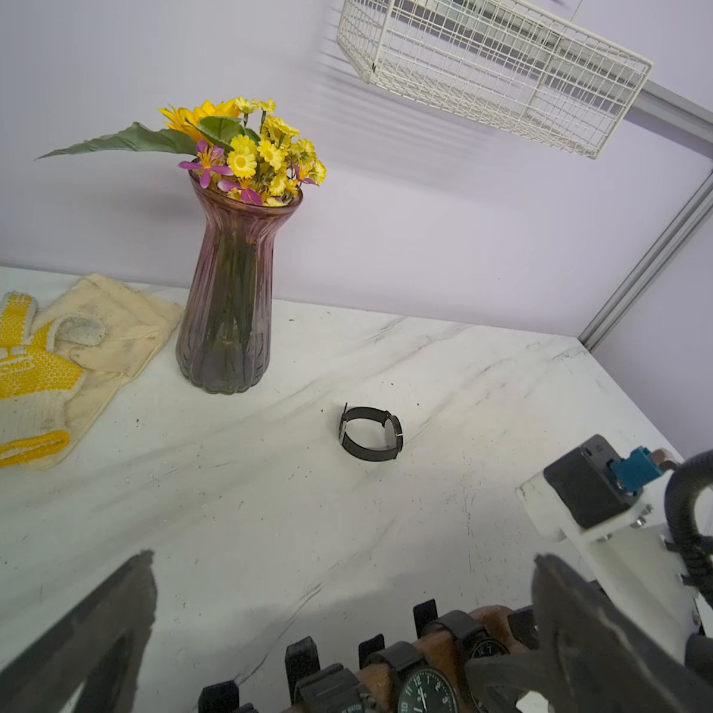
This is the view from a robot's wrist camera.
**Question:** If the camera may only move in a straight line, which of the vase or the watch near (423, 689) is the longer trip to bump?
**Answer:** the vase

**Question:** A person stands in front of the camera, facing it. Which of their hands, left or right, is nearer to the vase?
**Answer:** right

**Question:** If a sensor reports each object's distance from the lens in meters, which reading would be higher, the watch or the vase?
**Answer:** the vase

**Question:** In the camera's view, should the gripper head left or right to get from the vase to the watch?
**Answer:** right

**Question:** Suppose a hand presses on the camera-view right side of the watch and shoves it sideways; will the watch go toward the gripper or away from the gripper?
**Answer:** toward the gripper

